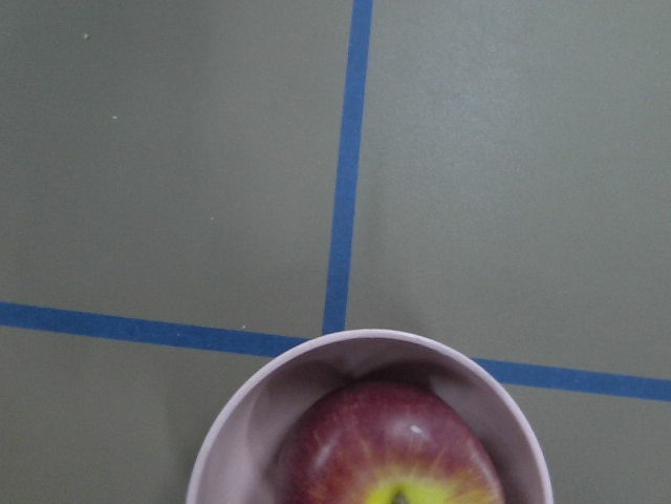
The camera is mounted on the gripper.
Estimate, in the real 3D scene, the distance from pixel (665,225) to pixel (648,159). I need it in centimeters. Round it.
4 cm.
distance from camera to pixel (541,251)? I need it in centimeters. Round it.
25 cm.
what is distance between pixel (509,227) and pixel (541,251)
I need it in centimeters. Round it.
2 cm.
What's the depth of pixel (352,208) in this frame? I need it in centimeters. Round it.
24 cm.
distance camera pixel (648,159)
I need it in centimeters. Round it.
26 cm.
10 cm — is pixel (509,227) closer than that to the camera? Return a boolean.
False
